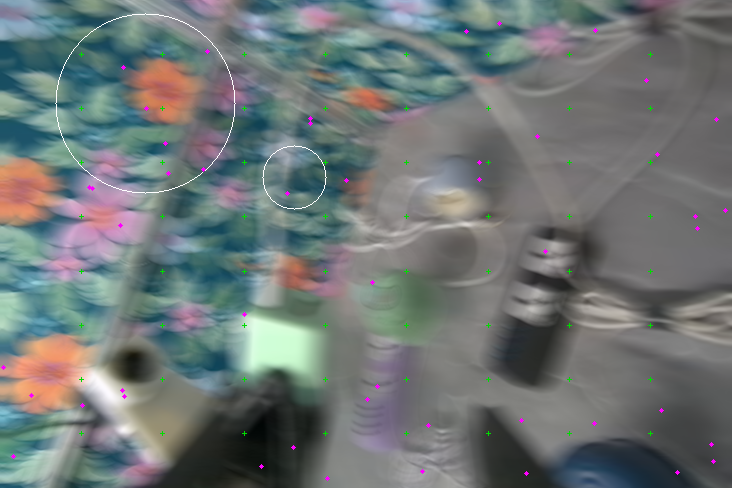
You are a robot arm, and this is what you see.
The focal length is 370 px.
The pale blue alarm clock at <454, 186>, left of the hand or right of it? right
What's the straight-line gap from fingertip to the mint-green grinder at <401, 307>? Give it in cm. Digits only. 35.8
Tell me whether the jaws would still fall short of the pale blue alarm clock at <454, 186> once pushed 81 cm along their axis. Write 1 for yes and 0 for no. 0
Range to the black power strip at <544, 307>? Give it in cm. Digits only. 37.8
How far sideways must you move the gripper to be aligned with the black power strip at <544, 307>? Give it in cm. right 20.5
